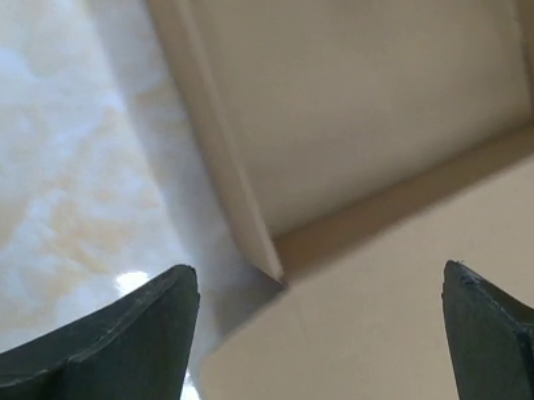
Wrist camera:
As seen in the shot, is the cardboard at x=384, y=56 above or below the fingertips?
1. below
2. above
2. above

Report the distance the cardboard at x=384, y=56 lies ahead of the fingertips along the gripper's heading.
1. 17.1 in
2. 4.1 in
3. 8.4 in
3. 8.4 in

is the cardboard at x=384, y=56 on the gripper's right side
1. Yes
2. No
1. Yes

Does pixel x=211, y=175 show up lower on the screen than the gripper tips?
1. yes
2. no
2. no

